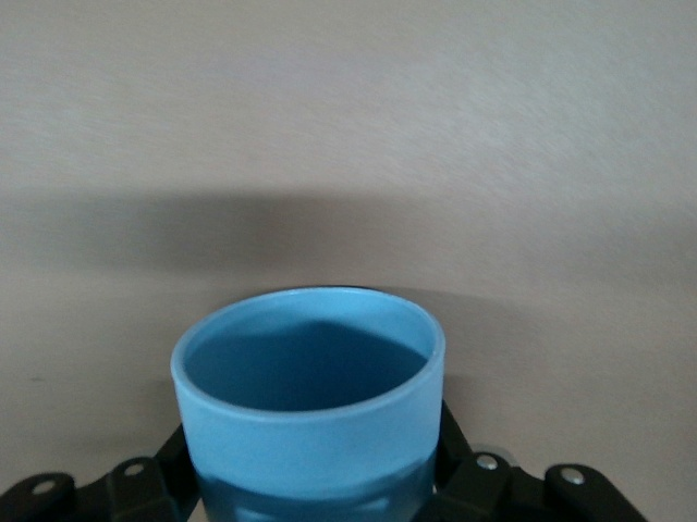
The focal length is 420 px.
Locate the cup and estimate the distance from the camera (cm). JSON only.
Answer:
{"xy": [312, 402], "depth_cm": 16.8}

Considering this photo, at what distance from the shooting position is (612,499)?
9.3 centimetres

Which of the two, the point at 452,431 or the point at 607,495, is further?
the point at 452,431

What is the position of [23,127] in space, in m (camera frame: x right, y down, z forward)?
(-0.120, -0.050, 0.153)

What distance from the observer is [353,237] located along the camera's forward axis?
0.513 ft

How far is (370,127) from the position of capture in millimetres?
148

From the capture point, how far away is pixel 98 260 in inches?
6.40

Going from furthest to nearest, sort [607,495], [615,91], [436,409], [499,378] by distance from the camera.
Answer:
1. [499,378]
2. [615,91]
3. [436,409]
4. [607,495]

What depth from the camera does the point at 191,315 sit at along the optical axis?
0.543ft

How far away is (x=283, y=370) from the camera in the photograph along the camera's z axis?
163 millimetres

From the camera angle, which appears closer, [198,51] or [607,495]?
[607,495]

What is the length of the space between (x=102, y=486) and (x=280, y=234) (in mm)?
92

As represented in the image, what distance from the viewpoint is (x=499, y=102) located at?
145 mm

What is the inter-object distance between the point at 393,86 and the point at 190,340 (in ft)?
0.35

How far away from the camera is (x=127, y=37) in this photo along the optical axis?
5.72 inches

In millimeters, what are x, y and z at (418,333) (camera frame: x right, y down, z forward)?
(22, 24, 141)

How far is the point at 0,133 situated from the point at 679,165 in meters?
0.24

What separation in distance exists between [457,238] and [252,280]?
79 millimetres
